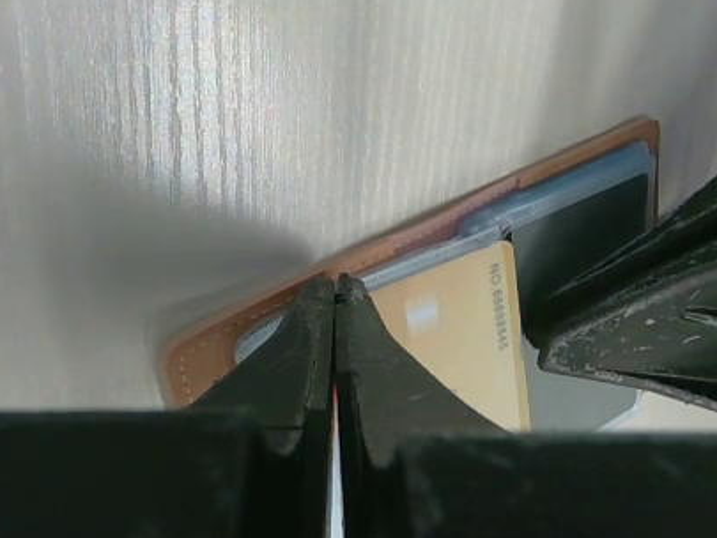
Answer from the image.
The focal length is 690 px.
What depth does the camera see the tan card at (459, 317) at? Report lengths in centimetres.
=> 17.3cm.
